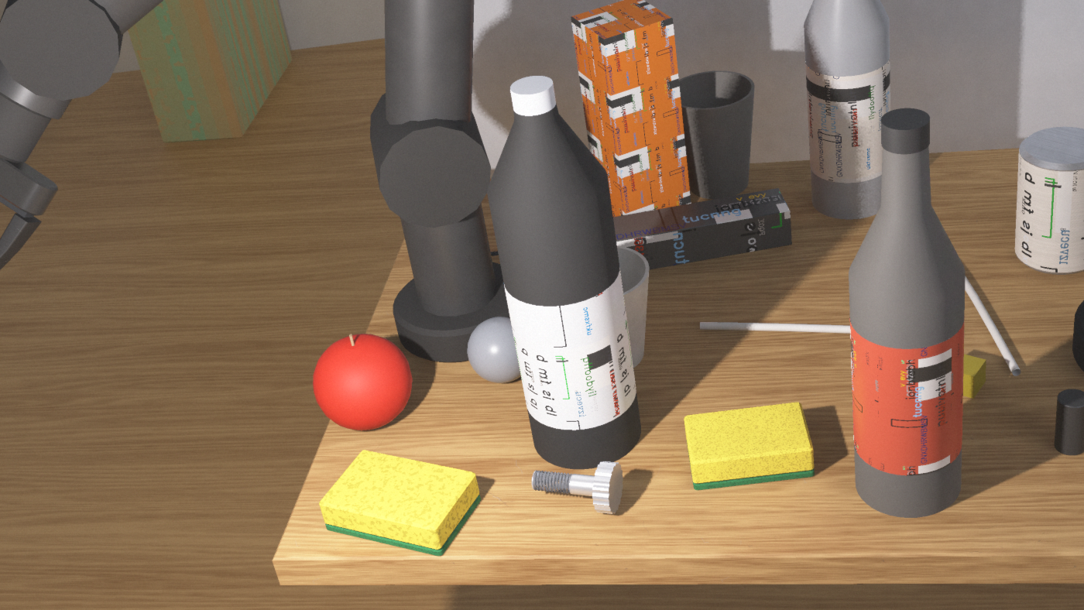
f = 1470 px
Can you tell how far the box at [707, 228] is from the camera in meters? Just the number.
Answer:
1.36
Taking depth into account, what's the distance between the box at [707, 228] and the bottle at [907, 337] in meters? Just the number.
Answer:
0.41
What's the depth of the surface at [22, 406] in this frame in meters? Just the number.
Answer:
2.43
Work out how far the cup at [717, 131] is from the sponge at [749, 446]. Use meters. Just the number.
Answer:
0.42
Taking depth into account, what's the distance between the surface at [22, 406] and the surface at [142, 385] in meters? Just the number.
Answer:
0.20
